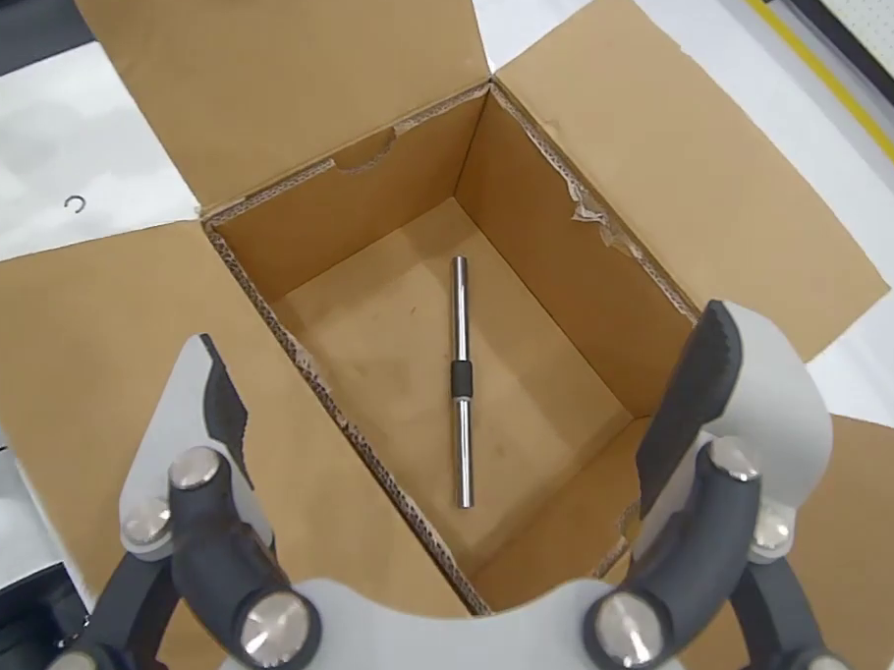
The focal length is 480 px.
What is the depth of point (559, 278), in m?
0.425
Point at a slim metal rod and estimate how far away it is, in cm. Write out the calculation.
Location: (461, 445)
Edge pixels: (461, 255), (463, 508)
Span in the image = √((463 − 461)² + (508 − 255)²) = 253 px
Actual span ≈ 21.7 cm
Depth = focal length × actual span / span in the image = 480 × 21.7 / 253 = 41.2 cm
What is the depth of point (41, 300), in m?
0.195
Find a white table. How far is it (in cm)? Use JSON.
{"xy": [8, 159], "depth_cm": 42.1}
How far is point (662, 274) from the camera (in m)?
0.326
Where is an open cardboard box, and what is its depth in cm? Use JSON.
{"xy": [537, 228], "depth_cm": 40.8}
